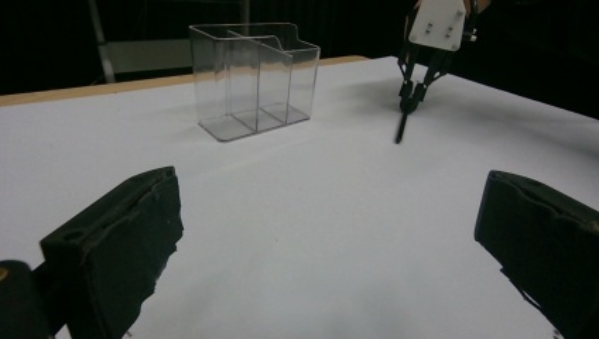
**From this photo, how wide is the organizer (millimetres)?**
134

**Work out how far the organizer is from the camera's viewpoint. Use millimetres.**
292

